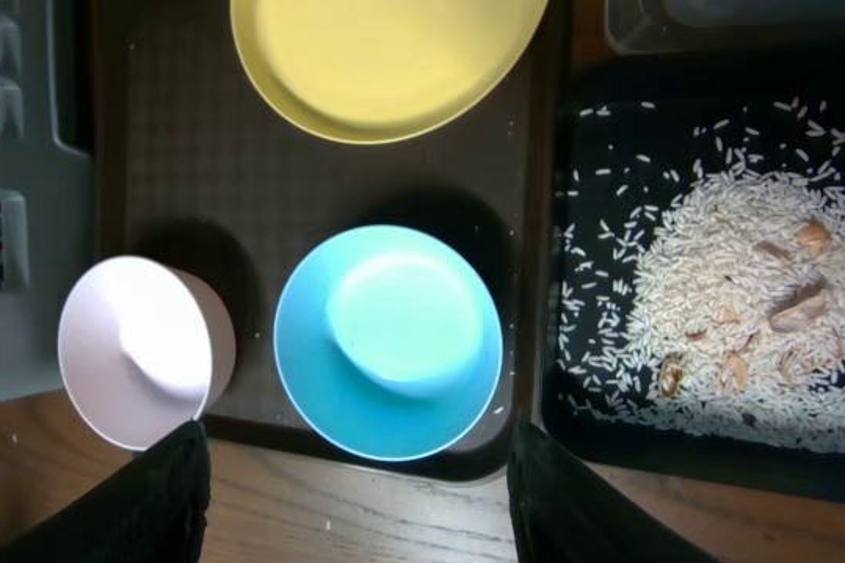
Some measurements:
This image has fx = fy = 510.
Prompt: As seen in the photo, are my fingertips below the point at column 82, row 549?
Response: No.

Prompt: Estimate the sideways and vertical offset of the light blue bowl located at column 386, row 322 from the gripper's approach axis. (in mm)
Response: 18 mm to the right / 76 mm down.

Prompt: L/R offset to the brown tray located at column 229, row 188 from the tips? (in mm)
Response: 83 mm to the left.

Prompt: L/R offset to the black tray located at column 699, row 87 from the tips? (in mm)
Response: 169 mm to the right.

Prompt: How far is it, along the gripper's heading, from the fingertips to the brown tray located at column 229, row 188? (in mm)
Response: 258 mm.

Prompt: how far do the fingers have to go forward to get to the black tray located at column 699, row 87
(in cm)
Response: 19.3 cm.

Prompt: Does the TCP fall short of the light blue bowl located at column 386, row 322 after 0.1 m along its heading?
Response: Yes.

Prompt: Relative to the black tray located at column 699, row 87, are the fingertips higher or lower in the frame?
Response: Lower.

